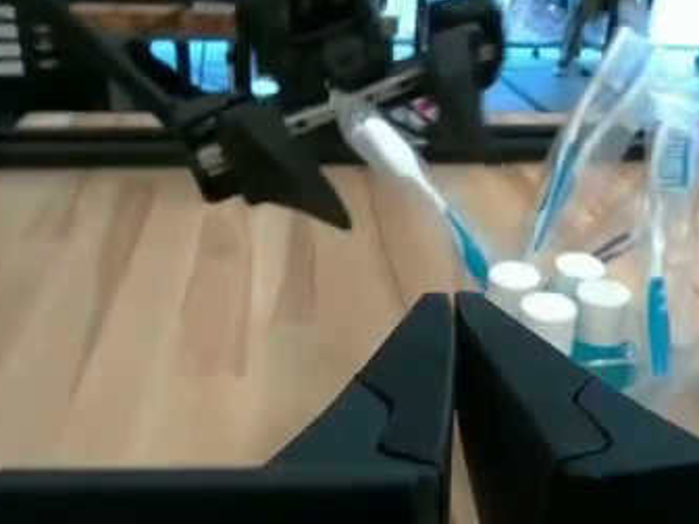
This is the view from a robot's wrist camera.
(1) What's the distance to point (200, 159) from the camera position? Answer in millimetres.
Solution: 342 millimetres, roughly.
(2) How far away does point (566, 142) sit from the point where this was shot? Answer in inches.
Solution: The camera is 13.5 inches from point (566, 142).
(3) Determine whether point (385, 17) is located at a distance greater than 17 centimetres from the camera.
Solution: Yes
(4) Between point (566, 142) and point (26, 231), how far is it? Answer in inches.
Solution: Looks like 16.1 inches.
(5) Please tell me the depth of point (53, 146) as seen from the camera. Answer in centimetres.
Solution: Roughly 65.8 centimetres.
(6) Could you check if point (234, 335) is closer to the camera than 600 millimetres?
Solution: Yes
